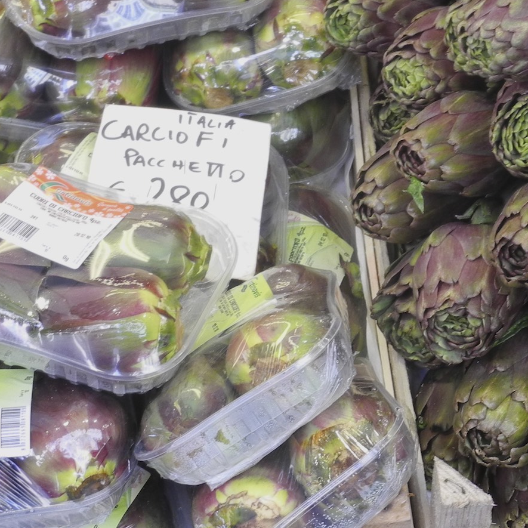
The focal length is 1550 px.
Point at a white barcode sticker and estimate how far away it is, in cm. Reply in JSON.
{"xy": [54, 219], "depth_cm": 104.0}
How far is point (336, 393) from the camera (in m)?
1.057
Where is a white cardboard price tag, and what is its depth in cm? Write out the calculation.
Position in the image: (188, 165)
Edges: (99, 124), (262, 201)
Size in pixels = sqrt((262 - 99)^2 + (201 - 124)^2) = 180 px
Actual size ≈ 13.9 cm
Depth = focal length * actual size / size in pixels = 1550 * 13.9 / 180 = 119.7 cm
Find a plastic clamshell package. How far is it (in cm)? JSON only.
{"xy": [66, 292], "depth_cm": 100.5}
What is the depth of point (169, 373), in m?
1.027
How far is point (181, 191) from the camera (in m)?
1.195
